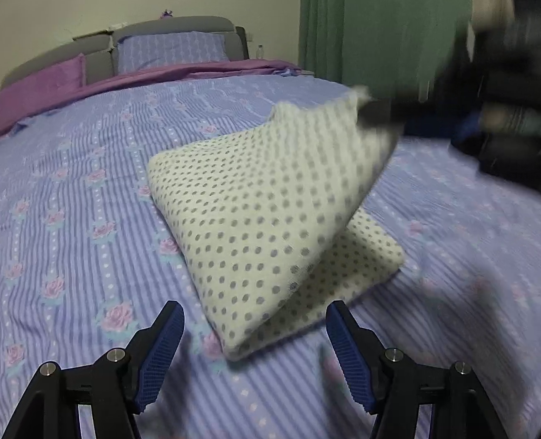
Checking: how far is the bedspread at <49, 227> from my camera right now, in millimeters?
Estimated at 167 millimetres.

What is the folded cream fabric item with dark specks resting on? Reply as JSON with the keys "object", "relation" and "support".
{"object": "cream speckled fabric item", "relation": "on", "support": "patterned bedspread"}

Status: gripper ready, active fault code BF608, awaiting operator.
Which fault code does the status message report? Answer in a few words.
Fault code BF608

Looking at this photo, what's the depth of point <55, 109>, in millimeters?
Estimated at 607 millimetres.

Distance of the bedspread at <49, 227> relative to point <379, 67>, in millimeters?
Estimated: 1758 millimetres.

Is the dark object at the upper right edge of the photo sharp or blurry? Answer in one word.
Blurry

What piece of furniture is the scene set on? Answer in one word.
Bed

